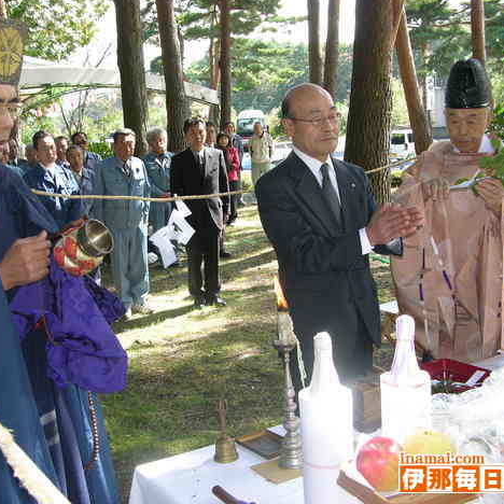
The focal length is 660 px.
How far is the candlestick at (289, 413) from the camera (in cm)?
172.2
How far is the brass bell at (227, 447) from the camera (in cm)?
177.4
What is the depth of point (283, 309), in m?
1.738
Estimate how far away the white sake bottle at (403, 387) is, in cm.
143.9
